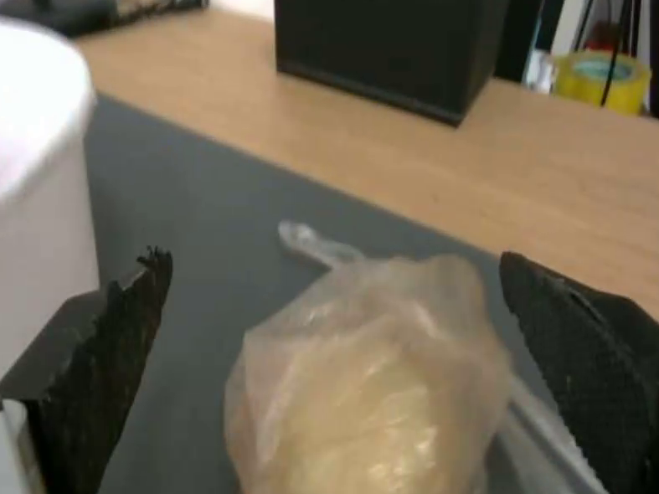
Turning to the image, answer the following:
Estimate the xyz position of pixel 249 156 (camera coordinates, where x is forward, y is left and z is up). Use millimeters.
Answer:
(310, 61, 52)

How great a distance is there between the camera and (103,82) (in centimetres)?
40.5

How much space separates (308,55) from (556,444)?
34.1 cm

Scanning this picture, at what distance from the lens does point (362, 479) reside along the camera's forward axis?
113mm

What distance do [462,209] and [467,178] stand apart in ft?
0.10

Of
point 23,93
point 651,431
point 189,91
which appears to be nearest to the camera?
point 651,431

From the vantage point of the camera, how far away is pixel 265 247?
0.24m

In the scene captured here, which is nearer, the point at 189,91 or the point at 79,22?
the point at 189,91

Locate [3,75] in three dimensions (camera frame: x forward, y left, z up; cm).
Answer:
(21.7, 18.1, 7.1)

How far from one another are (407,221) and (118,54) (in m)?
0.39

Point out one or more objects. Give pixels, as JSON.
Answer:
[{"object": "knotted bag", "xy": [368, 407]}]

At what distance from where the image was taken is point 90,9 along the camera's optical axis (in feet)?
1.70

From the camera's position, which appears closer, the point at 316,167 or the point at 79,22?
the point at 316,167

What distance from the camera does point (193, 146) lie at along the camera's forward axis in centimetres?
32.1

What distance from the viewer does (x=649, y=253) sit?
0.24 meters

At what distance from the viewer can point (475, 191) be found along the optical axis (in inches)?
11.12

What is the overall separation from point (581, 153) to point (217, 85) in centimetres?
32.2

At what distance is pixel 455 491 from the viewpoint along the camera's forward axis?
0.12 meters
